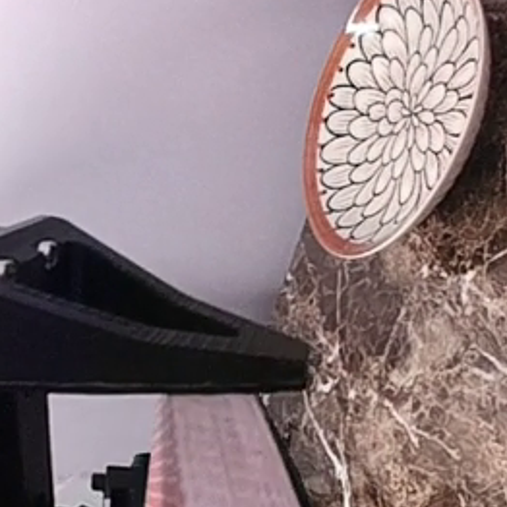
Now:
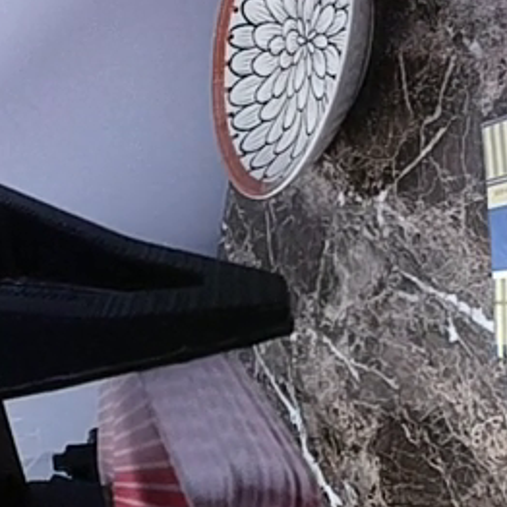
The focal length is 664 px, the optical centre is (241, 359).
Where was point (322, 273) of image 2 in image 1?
[393, 339]
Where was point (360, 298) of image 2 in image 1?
[431, 369]
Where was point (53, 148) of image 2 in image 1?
[134, 171]
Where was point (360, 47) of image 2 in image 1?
[475, 131]
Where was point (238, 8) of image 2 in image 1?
[343, 69]
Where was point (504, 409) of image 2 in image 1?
out of view
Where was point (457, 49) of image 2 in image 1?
out of view
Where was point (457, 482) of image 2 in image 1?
out of view
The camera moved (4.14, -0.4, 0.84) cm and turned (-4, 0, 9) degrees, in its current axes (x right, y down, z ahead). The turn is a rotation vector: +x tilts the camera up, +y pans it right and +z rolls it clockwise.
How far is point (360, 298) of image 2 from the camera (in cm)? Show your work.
In image 1: (431, 369)
Lens distortion: too large to triangulate
Depth ≈ 36.3 cm
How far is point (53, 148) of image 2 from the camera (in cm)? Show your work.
In image 1: (134, 171)
Lens distortion: too large to triangulate
Depth ≈ 53.2 cm
